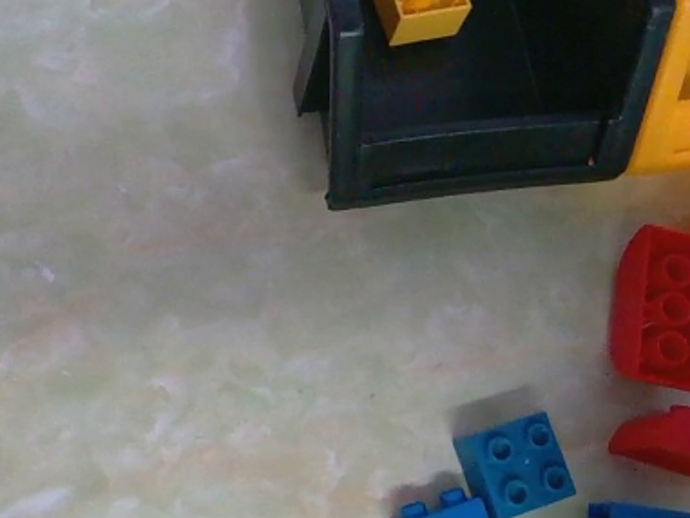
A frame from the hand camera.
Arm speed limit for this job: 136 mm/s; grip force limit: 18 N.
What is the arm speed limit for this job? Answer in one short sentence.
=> The arm speed limit is 136 mm/s.
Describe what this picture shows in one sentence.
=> Blue, red and yellow toy bricks lie on and around a pale marbled surface, with a black open container at the top holding a yellow brick.
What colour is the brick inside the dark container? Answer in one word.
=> Yellow
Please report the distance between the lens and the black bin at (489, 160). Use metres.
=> 0.278 m.
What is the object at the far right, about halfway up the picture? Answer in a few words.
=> A red toy brick
